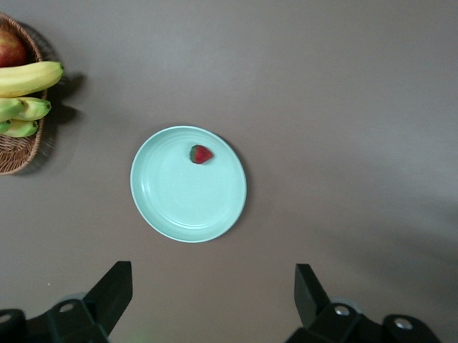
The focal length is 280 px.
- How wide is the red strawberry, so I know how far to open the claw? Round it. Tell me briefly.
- I'd put it at 3 cm.
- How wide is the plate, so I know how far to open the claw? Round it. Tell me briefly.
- I'd put it at 20 cm.
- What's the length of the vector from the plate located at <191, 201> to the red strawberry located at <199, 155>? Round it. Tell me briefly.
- Looks like 9 cm.
